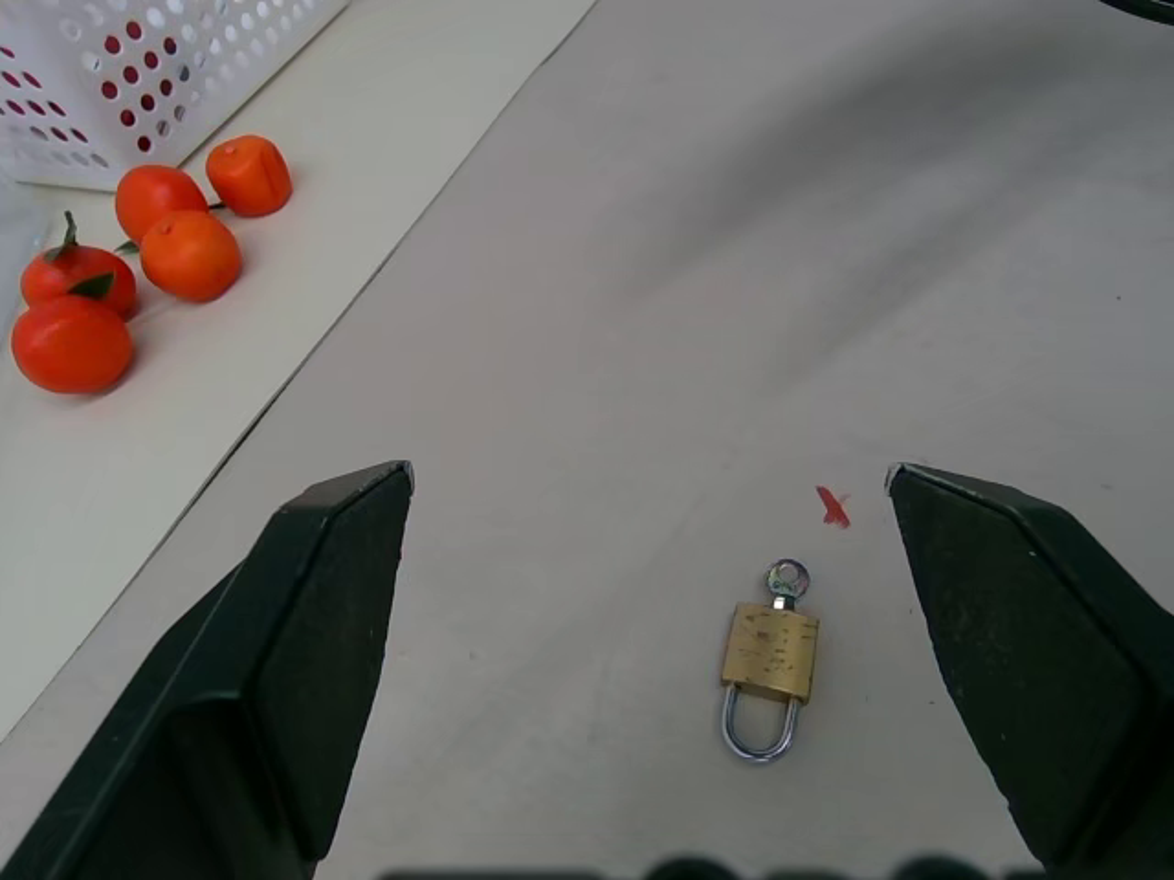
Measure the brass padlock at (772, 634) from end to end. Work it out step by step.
Physical size ≈ 5.4 cm
Edges: (754, 762), (783, 560)
Size in pixels = √((783 − 754)² + (762 − 560)²) = 204 px
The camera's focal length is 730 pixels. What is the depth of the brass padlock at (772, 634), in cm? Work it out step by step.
Distance from the camera = focal length × physical size / size in pixels = 730 × 5.4 / 204 = 19.3 cm
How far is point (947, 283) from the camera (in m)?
0.25
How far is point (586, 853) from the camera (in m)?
0.17
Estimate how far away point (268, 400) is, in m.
0.28
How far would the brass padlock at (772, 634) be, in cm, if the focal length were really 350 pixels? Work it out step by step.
Distance from the camera = focal length × physical size / size in pixels = 350 × 5.4 / 204 = 9.3 cm
